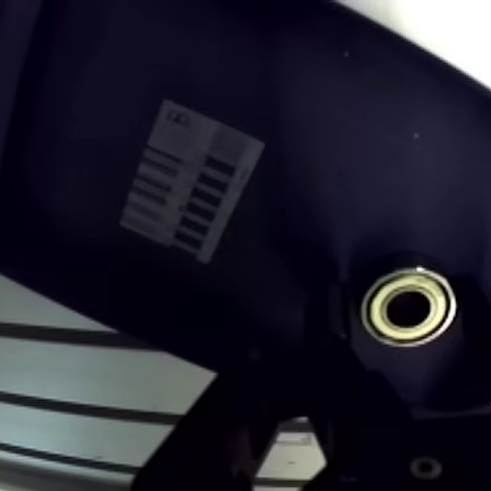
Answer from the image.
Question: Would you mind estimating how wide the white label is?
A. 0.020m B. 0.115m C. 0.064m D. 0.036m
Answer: D.

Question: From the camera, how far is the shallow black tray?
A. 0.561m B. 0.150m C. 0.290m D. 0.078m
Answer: B.

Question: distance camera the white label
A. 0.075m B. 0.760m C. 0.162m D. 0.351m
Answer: C.

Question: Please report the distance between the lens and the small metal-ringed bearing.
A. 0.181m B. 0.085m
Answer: A.

